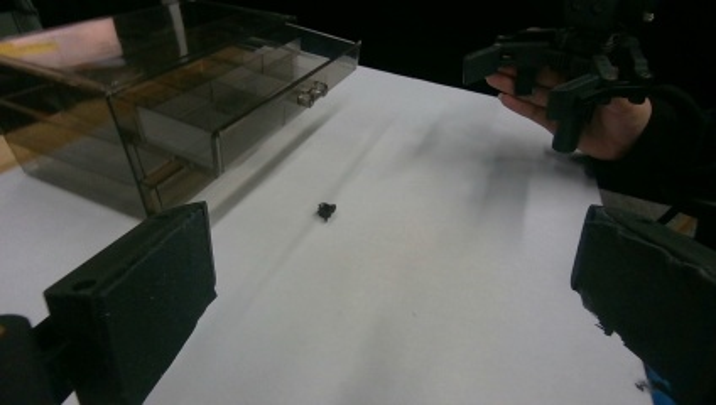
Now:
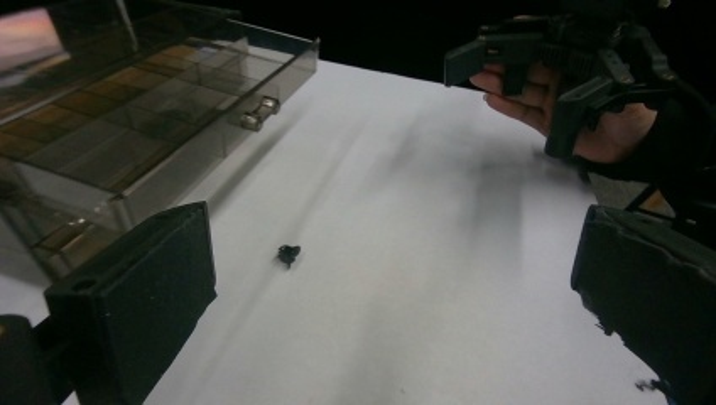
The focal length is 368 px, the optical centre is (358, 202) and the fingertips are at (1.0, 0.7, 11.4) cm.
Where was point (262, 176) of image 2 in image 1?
[305, 153]
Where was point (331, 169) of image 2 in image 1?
[364, 152]
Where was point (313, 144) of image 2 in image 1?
[349, 131]
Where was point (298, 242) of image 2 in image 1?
[335, 202]
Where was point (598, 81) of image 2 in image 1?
[587, 77]
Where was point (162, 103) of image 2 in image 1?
[235, 84]
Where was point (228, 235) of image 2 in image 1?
[276, 194]
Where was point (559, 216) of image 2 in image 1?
[562, 202]
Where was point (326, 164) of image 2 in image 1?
[360, 147]
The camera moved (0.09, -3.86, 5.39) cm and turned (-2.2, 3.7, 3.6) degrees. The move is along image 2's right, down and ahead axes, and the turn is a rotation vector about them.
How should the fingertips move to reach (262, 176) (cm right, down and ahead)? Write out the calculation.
In image 1: (305, 153)
Lens distortion: small
With the camera's turn undone = (305, 153) rotated by (2.2, -3.7, -3.6) degrees = (277, 142)
Shift in y = 142 - 176 = -34 px
Pixels from centre = 142 - 202 = -60 px
Depth = (focal length × move down - pixels from centre × move ahead) / shift = (368 × (-3.86) - (-60) × 5.39) / (-34) = (-1420.48 - (-323.4)) / (-34) = -1097.08 / (-34) = 32.3 cm
Right of the camera = (x - centre x) × depth / focal length = (262 - 358) × 32.3 / 368 = -8.4 cm
Down from the camera = (y - centre y) × depth / focal length = (176 - 202) × 32.3 / 368 = -2.3 cm
From the fingertips = (right, down, depth) - fingertips = (-8.4, -2.3, 32.3) - (1.0, 0.7, 11.4) = (-9.4, -3.0, 20.9) cm
Between the fingers? no
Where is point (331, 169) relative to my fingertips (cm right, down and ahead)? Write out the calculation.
In image 1: (364, 152)
Lens distortion: small
With the camera's turn undone = (364, 152) rotated by (2.2, -3.7, -3.6) degrees = (337, 138)
Shift in y = 138 - 169 = -31 px
Pixels from centre = 138 - 202 = -64 px
Depth = (focal length × move down - pixels from centre × move ahead) / shift = (368 × (-3.86) - (-64) × 5.39) / (-31) = (-1420.48 - (-344.96)) / (-31) = -1075.52 / (-31) = 34.7 cm
Right of the camera = (x - centre x) × depth / focal length = (331 - 358) × 34.7 / 368 = -2.5 cm
Down from the camera = (y - centre y) × depth / focal length = (169 - 202) × 34.7 / 368 = -3.1 cm
From the fingertips = (right, down, depth) - fingertips = (-2.5, -3.1, 34.7) - (1.0, 0.7, 11.4) = (-3.5, -3.8, 23.3) cm
Between the fingers? no
